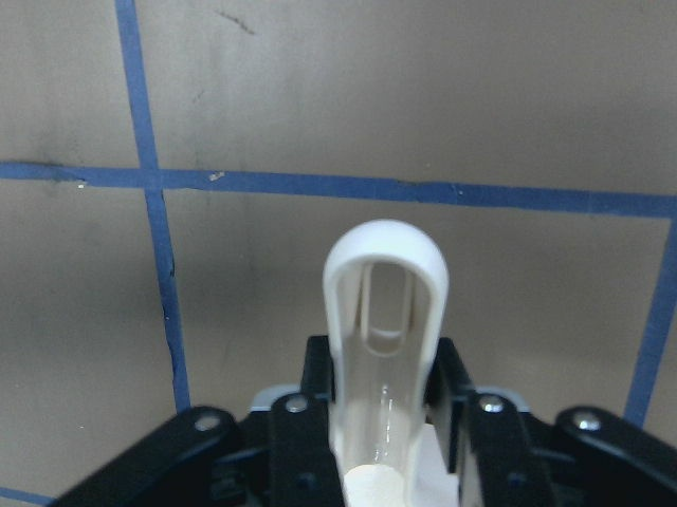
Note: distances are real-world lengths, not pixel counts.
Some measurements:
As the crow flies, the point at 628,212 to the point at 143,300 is 235 mm.
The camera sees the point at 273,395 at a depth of 116 mm.
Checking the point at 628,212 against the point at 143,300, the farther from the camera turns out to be the point at 143,300.
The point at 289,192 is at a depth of 225 mm.
